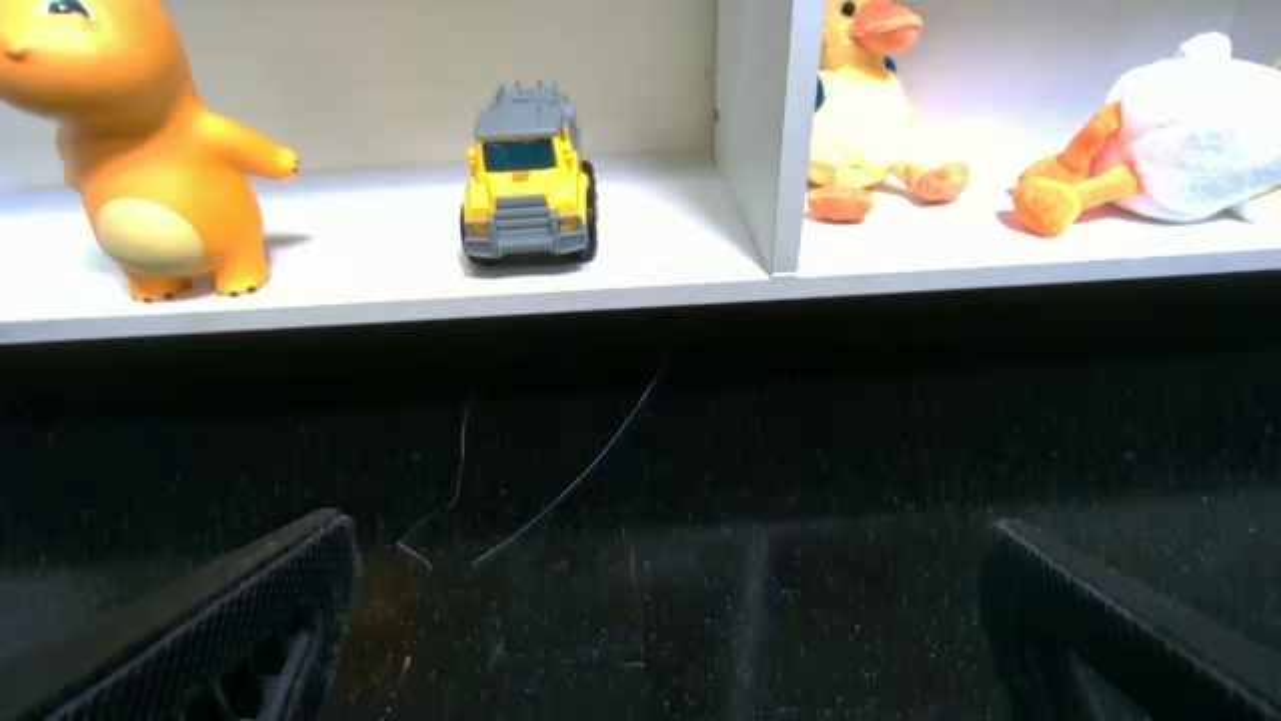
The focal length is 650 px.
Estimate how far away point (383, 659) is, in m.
0.249
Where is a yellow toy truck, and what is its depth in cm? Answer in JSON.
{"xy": [533, 179], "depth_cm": 28.7}
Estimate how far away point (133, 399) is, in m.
0.400
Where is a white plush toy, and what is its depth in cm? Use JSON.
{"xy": [1181, 139], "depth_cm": 29.5}
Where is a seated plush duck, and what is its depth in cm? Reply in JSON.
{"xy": [869, 111], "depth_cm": 35.4}
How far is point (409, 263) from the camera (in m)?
0.327
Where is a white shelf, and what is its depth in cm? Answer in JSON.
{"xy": [401, 271], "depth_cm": 31.9}
